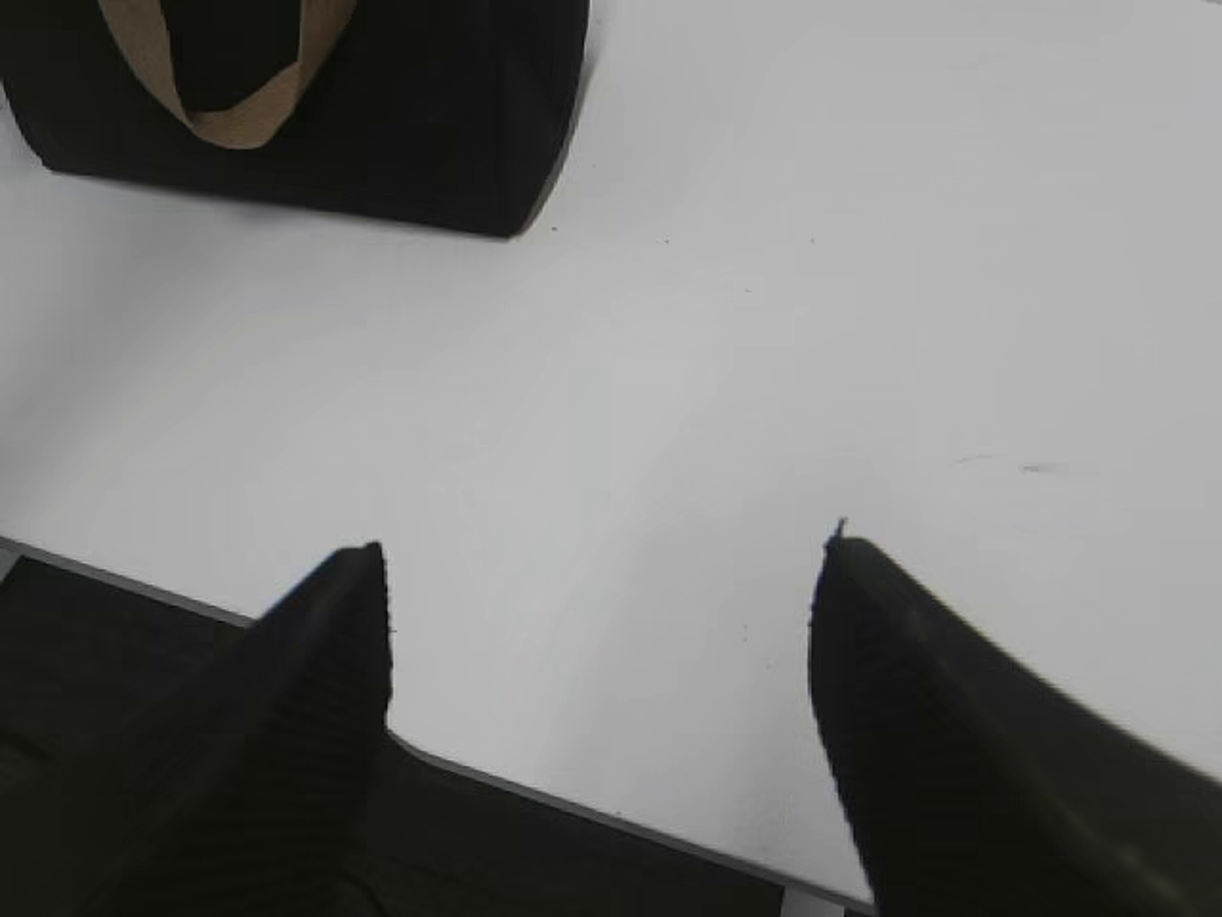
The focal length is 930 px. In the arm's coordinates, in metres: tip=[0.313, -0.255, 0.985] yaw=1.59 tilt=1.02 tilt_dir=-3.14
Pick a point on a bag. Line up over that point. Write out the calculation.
Bag: at (422, 98)
Spot straight below the gripper: (576, 879)
Gap right in the image: about -0.066 m
Gap up in the image: about 0.289 m
Image right, in the arm's axes = (cos(yaw), sin(yaw)) = (cos(1.59), sin(1.59)) = (-0.019, 1.000)
Image up, in the arm's axes = (-sin(yaw), cos(yaw)) = (-1.000, -0.019)
Move = gap right * image right + gap up * image up = -0.066 * (-0.019, 1.000) + 0.289 * (-1.000, -0.019) = (-0.288, -0.071) m
New position = tip + move = (0.313, -0.255) + (-0.288, -0.071) = (0.025, -0.326) m
Length of the move = sqrt((-0.288)^2 + (-0.071)^2) = 0.297 m
Lined up before moving (within 0.02 m)? 0.297 >= 0.02, so no
